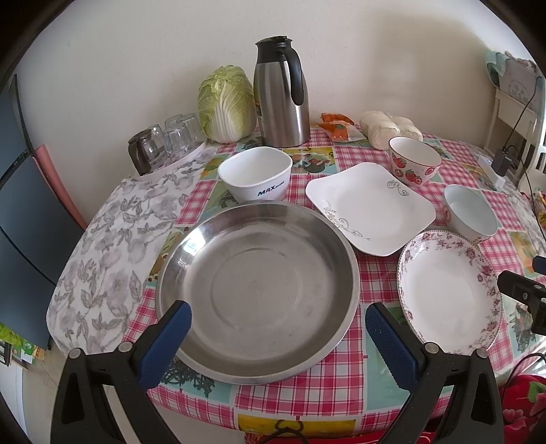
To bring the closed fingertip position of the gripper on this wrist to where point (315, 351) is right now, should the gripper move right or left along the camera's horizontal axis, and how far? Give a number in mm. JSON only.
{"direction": "right", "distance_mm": 35}

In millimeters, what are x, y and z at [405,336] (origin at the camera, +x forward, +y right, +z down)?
(69, 54, 40)

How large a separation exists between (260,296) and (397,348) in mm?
186

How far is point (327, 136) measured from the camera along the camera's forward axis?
1.614ft

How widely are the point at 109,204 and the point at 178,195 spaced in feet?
0.88

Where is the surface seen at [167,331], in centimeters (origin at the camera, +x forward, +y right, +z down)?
(7.8, -4.9, 4.1)

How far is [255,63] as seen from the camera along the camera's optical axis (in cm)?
44.7

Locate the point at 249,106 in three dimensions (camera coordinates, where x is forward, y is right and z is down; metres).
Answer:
(0.444, -0.068, -0.334)

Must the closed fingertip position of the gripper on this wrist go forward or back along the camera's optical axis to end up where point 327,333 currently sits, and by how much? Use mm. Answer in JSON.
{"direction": "forward", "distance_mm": 53}

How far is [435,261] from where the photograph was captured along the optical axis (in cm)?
22.5

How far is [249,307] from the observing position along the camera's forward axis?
0.23 meters

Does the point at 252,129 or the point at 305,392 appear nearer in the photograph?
the point at 305,392

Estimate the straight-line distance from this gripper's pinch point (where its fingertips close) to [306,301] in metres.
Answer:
0.11

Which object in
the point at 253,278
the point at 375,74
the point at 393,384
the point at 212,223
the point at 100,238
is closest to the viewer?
the point at 393,384

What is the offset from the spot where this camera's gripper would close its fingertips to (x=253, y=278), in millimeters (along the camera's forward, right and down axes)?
(126, -29, 12)

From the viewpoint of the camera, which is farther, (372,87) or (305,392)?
(372,87)

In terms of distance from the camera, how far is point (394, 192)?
1.014ft

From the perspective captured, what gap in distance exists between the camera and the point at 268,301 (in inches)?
9.21

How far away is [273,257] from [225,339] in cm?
12.1

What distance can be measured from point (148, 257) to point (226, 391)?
24.4 cm

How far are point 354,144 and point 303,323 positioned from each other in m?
0.43

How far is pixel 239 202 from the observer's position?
0.32 meters

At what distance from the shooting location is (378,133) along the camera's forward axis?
0.39 m

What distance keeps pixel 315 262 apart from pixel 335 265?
1.14 inches

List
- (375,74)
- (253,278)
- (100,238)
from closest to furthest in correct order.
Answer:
1. (253,278)
2. (100,238)
3. (375,74)

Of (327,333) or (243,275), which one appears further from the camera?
(243,275)

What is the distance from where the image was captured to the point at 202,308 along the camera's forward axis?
0.771 ft
